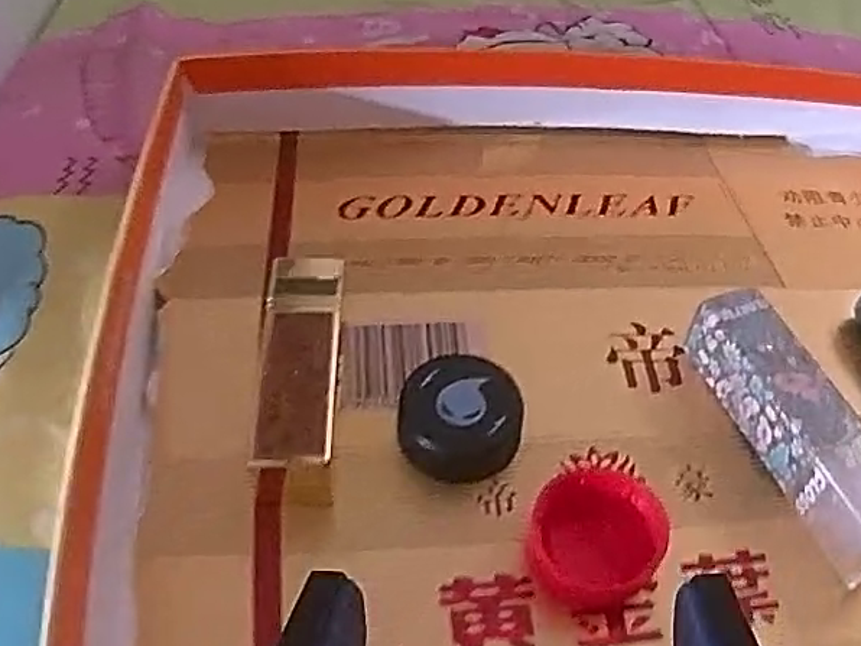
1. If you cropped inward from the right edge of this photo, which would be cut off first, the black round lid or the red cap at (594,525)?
the red cap
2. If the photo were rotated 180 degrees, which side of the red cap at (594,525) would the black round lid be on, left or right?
right
